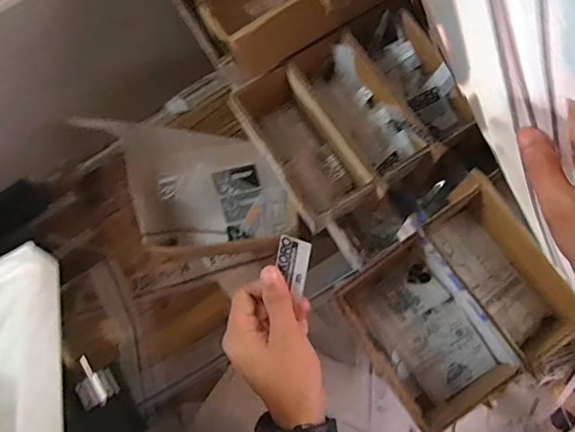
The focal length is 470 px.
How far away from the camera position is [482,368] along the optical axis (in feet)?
1.423

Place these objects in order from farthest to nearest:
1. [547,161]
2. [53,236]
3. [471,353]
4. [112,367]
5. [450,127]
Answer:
[53,236] > [112,367] > [450,127] > [471,353] > [547,161]

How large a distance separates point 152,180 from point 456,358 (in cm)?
44.6

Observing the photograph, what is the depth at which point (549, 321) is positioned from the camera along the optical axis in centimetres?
45.1

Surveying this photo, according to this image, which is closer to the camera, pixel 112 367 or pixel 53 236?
pixel 112 367

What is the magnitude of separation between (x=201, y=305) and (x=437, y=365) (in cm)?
38.6

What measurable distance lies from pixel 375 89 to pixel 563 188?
0.779ft

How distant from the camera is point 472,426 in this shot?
612 mm

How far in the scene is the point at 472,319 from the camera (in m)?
0.447

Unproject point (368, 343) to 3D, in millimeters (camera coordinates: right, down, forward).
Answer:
(72, 114, 408)

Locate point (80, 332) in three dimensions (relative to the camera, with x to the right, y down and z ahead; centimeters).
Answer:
(-30.5, 17.4, 71.9)

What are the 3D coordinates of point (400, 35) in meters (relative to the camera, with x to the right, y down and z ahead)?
(0.121, -0.190, 0.500)

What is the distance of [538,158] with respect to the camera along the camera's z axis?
0.300 metres

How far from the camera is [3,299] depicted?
421 mm

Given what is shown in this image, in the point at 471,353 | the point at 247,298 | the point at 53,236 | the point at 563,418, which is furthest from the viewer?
the point at 53,236

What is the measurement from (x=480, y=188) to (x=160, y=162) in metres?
0.426

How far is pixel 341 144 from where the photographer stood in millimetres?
467

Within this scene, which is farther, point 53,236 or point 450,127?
point 53,236

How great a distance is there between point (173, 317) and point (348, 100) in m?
0.411

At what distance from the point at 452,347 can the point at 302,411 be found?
17.4 centimetres

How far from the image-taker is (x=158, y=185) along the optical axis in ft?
2.183

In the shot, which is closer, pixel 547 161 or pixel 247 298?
pixel 547 161

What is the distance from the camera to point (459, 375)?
436mm
